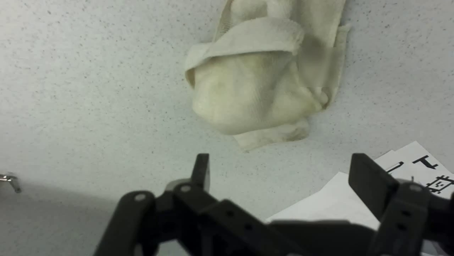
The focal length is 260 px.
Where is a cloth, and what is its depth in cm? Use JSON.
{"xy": [248, 92], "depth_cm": 22.0}
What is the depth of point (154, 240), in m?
0.11
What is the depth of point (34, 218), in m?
0.43
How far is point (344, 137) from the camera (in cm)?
33.9
